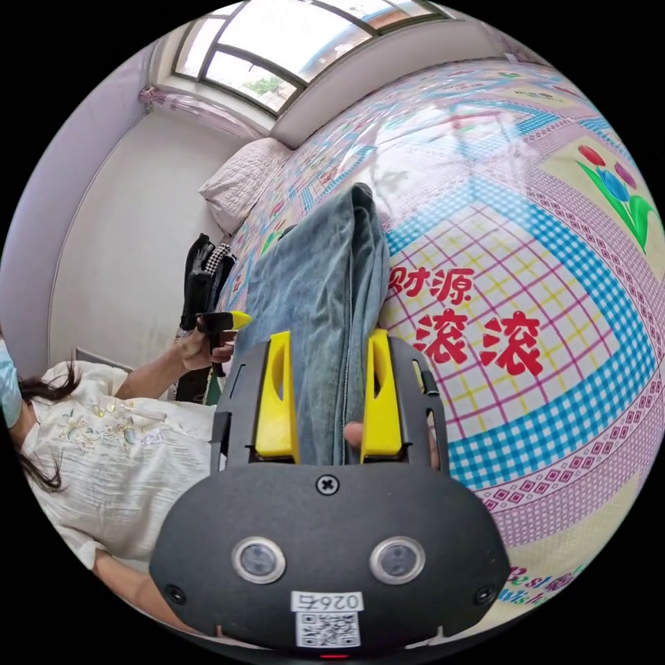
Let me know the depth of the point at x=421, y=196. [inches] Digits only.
7.3

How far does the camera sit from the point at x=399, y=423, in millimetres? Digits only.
67

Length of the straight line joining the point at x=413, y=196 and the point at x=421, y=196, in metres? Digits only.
0.012

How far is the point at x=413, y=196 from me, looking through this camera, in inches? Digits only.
7.6

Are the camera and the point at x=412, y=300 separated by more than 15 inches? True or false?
false

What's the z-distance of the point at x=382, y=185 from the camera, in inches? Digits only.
9.6

